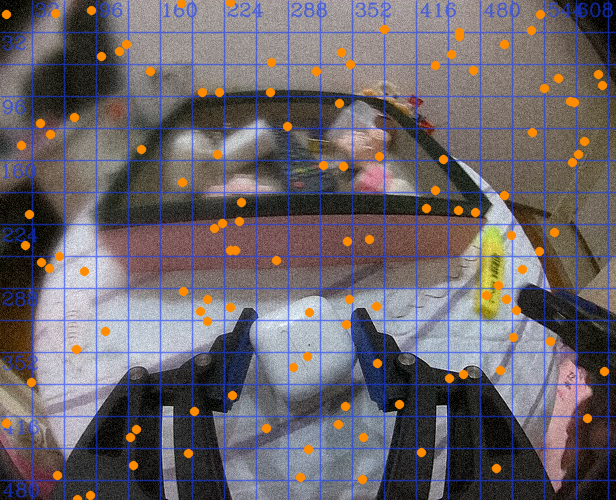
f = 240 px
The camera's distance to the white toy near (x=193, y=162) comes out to 165 mm.
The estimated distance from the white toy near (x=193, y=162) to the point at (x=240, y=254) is 91 mm.
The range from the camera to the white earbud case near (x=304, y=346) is 92 mm.
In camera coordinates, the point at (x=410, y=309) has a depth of 143 mm.
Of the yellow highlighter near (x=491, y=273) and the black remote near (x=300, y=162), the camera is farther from the black remote.
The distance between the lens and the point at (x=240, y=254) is 143 mm.
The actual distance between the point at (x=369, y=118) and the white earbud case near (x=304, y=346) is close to 257 mm.
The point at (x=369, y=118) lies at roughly 238 mm from the camera.
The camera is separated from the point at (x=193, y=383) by 62 mm.
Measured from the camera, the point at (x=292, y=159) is 211 mm away.
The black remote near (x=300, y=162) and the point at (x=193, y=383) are 195 mm apart.
